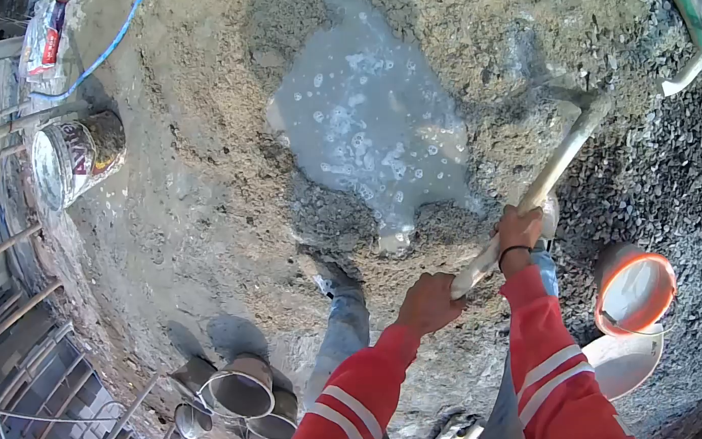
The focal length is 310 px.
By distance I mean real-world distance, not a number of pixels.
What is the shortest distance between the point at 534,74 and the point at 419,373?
1.19 metres

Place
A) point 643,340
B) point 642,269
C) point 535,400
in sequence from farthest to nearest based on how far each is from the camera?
point 643,340, point 642,269, point 535,400

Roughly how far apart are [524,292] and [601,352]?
3.421ft

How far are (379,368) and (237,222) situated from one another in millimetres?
821

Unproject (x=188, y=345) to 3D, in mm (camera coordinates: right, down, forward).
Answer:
(-899, 657, 1416)

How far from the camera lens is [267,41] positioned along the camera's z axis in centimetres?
65.4

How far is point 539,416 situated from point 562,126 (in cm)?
64.8

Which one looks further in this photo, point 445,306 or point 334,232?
point 334,232

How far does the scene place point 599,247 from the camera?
0.76 metres

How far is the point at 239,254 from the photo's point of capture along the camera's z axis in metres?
1.10

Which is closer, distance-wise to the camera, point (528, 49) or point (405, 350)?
point (405, 350)

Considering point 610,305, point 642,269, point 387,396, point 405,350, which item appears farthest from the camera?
point 610,305

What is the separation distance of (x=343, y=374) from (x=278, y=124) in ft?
2.14

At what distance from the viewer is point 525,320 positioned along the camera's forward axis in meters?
0.35

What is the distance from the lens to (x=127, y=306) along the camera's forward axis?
1557 mm

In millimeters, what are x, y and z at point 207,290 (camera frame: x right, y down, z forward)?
(-621, 292, 1208)

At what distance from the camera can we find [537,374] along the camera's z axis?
30.4 cm

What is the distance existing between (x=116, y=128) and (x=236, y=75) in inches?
28.31

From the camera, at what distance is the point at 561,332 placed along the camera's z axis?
32.7cm

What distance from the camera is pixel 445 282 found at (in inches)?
18.66

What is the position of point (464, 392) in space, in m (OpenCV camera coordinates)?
(0.497, 0.792, 1.191)

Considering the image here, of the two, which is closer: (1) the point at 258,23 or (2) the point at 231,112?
(1) the point at 258,23

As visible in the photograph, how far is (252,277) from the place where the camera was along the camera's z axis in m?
1.14
